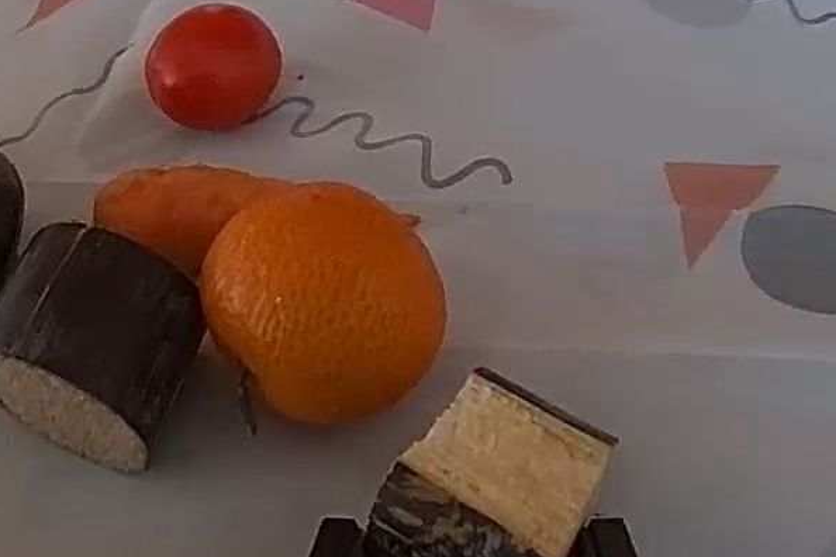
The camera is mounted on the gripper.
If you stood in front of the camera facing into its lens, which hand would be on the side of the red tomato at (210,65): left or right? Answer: right
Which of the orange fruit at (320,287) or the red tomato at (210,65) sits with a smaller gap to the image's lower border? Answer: the orange fruit
